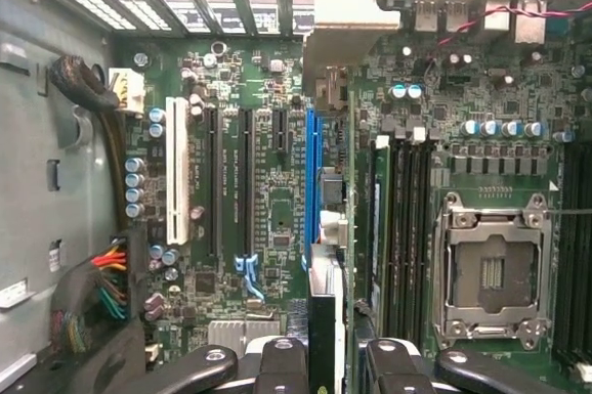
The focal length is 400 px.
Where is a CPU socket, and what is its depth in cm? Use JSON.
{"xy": [492, 252], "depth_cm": 25.4}
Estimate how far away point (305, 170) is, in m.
0.249
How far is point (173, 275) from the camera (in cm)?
25.0
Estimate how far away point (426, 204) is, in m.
0.248
